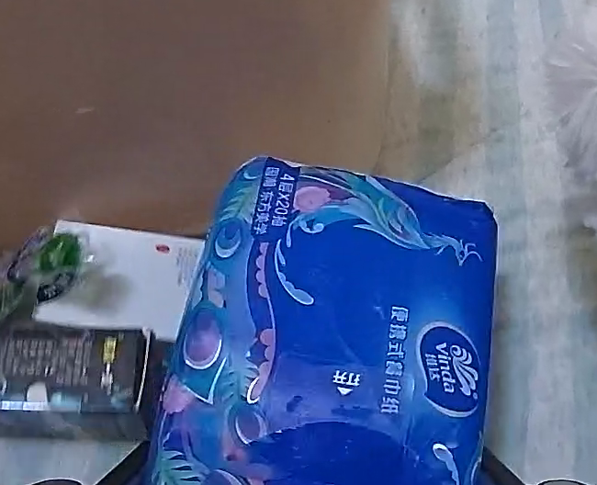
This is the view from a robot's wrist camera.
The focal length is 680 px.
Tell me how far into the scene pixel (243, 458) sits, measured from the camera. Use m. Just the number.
0.109
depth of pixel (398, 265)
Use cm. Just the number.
12.8
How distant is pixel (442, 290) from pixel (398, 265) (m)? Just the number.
0.010
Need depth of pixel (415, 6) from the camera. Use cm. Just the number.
28.9
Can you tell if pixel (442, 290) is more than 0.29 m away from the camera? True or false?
False
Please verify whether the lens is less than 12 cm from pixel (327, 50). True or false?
False
